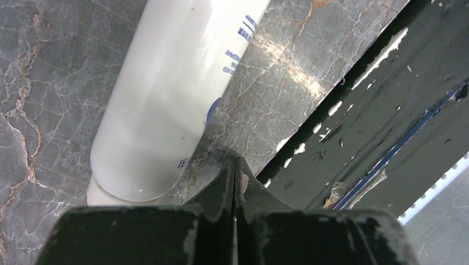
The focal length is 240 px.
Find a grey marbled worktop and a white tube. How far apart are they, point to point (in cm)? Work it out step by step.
Grey marbled worktop: at (44, 83), depth: about 11.8 cm
White tube: at (171, 94), depth: about 9.2 cm
Gap in the image plane: about 7.2 cm
Depth gap = 11.8 - 9.2 = 2.6 cm
Distance = sqrt(gap in the image plane^2 + depth gap^2) = sqrt(7.2^2 + 2.6^2) = 7.7 cm
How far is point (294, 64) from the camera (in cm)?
13.7
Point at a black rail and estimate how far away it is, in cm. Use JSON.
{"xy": [376, 110], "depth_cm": 15.7}
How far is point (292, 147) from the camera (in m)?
0.157
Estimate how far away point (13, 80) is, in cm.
11.6
